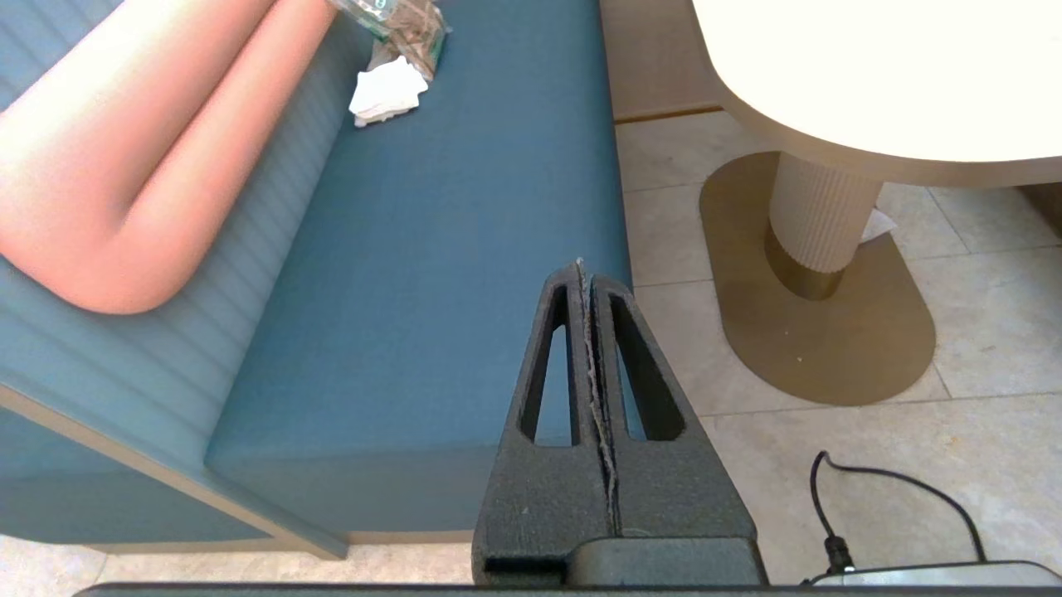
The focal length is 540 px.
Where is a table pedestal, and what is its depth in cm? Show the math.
Pixel: (827, 322)
Endpoints: (721, 312), (896, 247)
Apparent size = √((896 − 721)² + (312 − 247)²) = 187 px
True size ≈ 38.3 cm
Distance = focal length × true size ÷ apparent size = 540 × 38.3 ÷ 187 = 110.6 cm
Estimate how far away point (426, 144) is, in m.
1.004
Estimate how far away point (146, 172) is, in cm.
61.5
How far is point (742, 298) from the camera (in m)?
1.088
